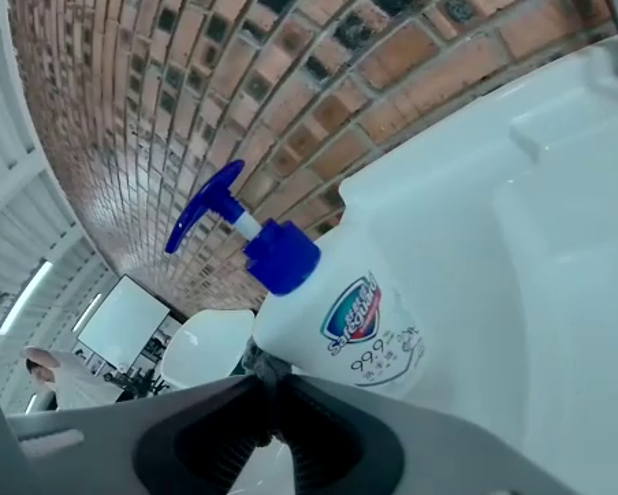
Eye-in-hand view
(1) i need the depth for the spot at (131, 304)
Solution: It's 80 inches away.
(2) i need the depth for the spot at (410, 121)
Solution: It's 11 inches away.
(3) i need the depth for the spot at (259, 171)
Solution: It's 17 inches away.
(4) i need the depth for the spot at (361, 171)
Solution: It's 14 inches away.
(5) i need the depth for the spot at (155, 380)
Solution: It's 93 inches away.
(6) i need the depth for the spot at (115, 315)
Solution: It's 74 inches away.
